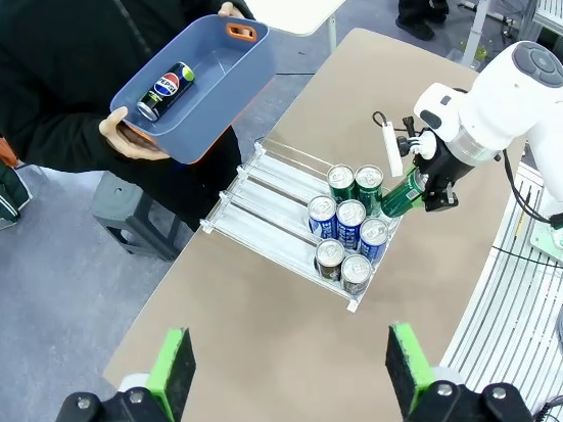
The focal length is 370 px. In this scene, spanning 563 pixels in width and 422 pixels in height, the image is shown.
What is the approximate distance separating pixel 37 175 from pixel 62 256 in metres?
0.744

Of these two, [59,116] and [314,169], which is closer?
[59,116]

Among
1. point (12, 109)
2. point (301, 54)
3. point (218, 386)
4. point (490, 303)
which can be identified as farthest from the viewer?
point (301, 54)

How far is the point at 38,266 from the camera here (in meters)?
1.865

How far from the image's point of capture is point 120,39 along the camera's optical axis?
60.0 cm

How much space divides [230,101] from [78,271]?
1.684m

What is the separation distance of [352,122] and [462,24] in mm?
2138

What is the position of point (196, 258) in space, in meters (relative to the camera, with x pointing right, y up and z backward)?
(-0.188, -0.104, -0.796)

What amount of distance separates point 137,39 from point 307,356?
702 millimetres

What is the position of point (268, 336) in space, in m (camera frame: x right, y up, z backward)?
(-0.027, -0.251, -0.706)

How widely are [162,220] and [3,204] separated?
1.031 m

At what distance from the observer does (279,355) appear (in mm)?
689

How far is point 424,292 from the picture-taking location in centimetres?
69.6

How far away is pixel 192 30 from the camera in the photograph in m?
0.654

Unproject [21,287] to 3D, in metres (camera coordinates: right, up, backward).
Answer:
(-1.591, -0.458, -1.818)

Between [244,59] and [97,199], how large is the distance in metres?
1.197

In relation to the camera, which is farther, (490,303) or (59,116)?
(490,303)

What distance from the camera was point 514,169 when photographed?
77.7 cm

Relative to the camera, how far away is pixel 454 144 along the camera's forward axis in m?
0.436

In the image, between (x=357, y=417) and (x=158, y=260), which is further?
(x=158, y=260)

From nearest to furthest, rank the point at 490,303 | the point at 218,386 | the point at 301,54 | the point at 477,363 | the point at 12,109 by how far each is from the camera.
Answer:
the point at 12,109 → the point at 218,386 → the point at 477,363 → the point at 490,303 → the point at 301,54

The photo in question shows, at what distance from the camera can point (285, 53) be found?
2.284 meters

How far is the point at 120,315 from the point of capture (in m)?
1.688
